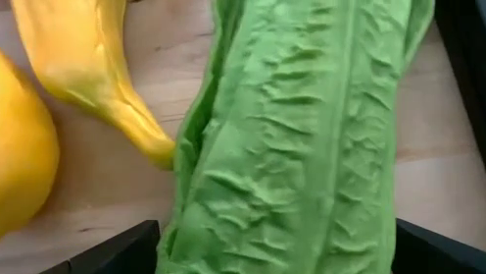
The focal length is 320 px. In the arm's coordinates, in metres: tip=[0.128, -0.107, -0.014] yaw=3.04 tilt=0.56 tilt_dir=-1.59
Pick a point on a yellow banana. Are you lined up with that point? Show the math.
Yellow banana: pixel (94, 69)
Where the gripper would land: (277, 231)
Error right in the image: about -0.058 m
Error up in the image: about 0.049 m
Image right, in the arm's axes = (cos(yaw), sin(yaw)) = (cos(3.04), sin(3.04)) = (-0.995, 0.101)
Image up, in the arm's axes = (-sin(yaw), cos(yaw)) = (-0.101, -0.995)
Move = error right * image right + error up * image up = -0.058 * (-0.995, 0.101) + 0.049 * (-0.101, -0.995) = (0.053, -0.055) m
Target = tip + move = (0.128, -0.107) + (0.053, -0.055) = (0.181, -0.162) m
Length of the move = sqrt(0.053^2 + (-0.055)^2) = 0.076 m
Lined up (within 0.02 m)? 0.076 >= 0.02, so no
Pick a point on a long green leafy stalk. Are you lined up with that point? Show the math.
Long green leafy stalk: pixel (299, 177)
Where the gripper would land: (277, 231)
Error right in the image: about 0.003 m
Error up in the image: about 0.010 m
Image right, in the arm's axes = (cos(yaw), sin(yaw)) = (cos(3.04), sin(3.04)) = (-0.995, 0.101)
Image up, in the arm's axes = (-sin(yaw), cos(yaw)) = (-0.101, -0.995)
Move = error right * image right + error up * image up = 0.003 * (-0.995, 0.101) + 0.010 * (-0.101, -0.995) = (-0.004, -0.010) m
Target = tip + move = (0.128, -0.107) + (-0.004, -0.010) = (0.124, -0.117) m
Length of the move = sqrt((-0.004)^2 + (-0.010)^2) = 0.011 m
Lined up (within 0.02 m)? 0.011 < 0.02, so yes
